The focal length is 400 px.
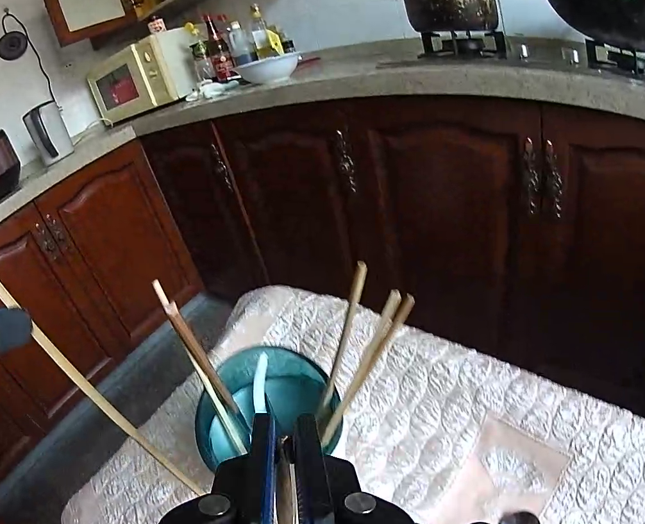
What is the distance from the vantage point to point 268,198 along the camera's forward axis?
107.0 cm

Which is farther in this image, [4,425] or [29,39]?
[29,39]

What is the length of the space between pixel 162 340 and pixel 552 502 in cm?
143.8

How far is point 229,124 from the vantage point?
0.98 meters

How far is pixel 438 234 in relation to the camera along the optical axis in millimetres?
847

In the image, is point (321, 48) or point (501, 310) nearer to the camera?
point (501, 310)

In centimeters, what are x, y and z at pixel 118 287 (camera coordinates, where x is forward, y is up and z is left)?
(124.3, -7.2, 70.3)

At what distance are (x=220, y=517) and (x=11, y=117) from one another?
1.82m

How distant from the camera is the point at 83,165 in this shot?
1061 mm

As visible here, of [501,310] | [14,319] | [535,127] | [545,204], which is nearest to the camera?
[14,319]

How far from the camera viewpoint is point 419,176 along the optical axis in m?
0.79

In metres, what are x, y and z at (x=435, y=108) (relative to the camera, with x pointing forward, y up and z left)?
(0.689, 0.295, -0.217)

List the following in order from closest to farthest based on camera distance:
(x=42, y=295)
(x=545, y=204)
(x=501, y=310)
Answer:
(x=545, y=204) → (x=501, y=310) → (x=42, y=295)

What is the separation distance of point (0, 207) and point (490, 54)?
131.4 centimetres

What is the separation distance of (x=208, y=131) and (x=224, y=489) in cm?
108.2

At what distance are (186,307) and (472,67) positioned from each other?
4.368ft

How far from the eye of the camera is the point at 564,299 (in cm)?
73.2

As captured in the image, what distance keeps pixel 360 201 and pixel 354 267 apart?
0.20 metres

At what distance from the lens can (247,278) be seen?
4.459ft

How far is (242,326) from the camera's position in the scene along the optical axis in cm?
53.1

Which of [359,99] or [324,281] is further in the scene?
[324,281]

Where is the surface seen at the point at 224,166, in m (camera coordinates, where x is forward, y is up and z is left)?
(1.085, 0.279, 0.271)

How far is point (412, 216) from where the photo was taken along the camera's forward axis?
2.825 ft
